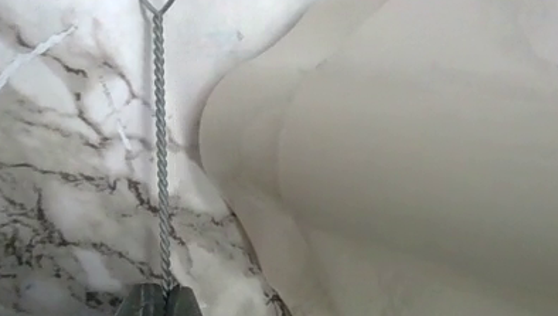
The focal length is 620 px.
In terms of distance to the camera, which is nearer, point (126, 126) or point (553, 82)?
point (553, 82)

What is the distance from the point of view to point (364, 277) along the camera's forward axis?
0.117 m

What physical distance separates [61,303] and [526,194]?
0.101m

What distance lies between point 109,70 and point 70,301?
0.176 feet

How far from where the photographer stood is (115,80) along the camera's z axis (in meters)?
0.136

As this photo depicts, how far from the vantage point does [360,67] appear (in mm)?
110

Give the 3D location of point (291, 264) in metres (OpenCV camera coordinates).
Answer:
(0.003, 0.028, 0.160)

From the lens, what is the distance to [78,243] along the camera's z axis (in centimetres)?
13.5

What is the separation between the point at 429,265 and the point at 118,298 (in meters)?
0.080

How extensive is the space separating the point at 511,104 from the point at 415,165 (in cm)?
1.5

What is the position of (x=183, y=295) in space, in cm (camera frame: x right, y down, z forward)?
(-2.1, 2.9, 12.8)

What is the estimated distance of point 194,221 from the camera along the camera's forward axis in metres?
0.156

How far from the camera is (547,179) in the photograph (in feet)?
0.251

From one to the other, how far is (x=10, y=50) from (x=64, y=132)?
0.066 feet

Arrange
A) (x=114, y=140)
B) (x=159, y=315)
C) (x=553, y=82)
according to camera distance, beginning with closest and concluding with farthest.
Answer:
(x=553, y=82) → (x=159, y=315) → (x=114, y=140)

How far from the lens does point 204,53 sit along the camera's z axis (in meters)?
0.151

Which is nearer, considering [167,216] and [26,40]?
[26,40]

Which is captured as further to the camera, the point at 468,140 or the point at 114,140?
the point at 114,140

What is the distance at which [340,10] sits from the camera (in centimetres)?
14.8

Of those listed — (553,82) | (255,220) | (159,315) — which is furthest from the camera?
(255,220)

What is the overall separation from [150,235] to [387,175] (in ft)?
0.234

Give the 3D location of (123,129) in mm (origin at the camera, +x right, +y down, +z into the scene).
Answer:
(-36, -7, 139)

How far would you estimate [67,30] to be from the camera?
0.127 m
